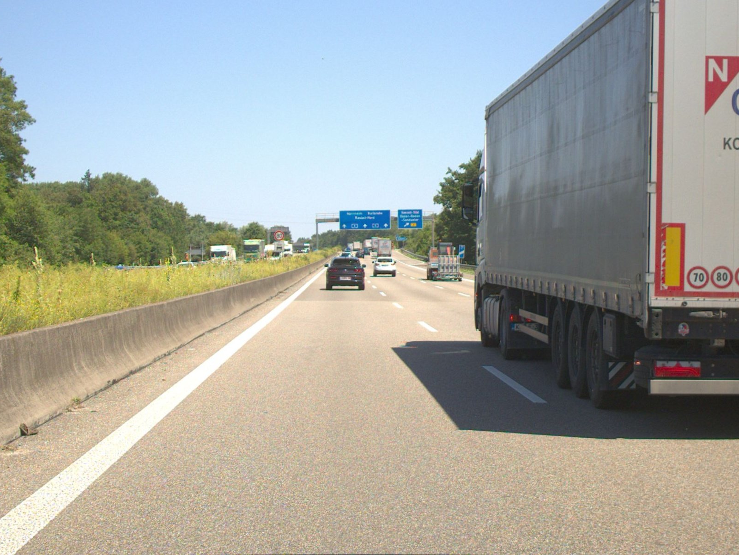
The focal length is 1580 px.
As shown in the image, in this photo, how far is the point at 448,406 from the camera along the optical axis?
17579 mm

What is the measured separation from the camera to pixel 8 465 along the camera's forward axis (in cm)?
1212

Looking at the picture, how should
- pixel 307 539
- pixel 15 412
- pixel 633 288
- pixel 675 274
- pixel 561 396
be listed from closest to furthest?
1. pixel 307 539
2. pixel 675 274
3. pixel 15 412
4. pixel 633 288
5. pixel 561 396

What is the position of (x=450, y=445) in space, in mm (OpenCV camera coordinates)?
(707, 1451, 13801)

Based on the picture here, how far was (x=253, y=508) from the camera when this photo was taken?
33.5ft

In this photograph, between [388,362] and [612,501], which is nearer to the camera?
[612,501]

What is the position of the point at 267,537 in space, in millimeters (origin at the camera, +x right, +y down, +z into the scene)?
(-593, 1497, 9184)

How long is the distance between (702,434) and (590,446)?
5.07ft

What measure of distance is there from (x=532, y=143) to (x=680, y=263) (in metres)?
10.4

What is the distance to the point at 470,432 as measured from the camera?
14.8 meters

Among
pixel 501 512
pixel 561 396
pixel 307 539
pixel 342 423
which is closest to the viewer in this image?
pixel 307 539

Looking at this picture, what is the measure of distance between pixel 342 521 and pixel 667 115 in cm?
493

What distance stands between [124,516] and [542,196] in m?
12.2

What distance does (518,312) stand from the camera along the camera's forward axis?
79.6 feet

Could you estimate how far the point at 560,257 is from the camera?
19.4m

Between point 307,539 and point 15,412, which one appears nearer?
point 307,539

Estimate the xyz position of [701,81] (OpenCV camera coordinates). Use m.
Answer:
(2.55, -1.49, 12.17)

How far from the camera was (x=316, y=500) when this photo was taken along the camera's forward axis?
414 inches

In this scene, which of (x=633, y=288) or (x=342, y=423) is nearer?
(x=633, y=288)

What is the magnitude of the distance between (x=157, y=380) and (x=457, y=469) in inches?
374

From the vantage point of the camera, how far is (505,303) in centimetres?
2653

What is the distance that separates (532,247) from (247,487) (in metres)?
11.7

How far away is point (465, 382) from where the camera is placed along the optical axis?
69.2ft
